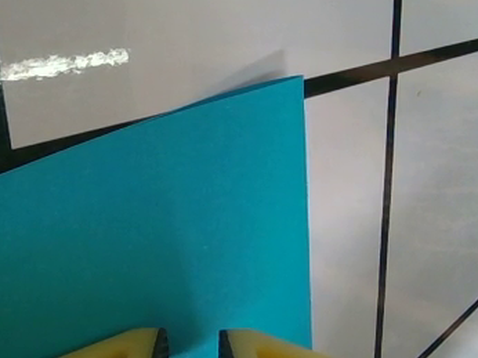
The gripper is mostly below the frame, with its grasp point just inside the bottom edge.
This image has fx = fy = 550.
the flat paper @ <93, 235> left-right relation to gripper: Left.
Camera frame vertical offset sign from the tool axis for the flat paper @ <93, 235>: Up.
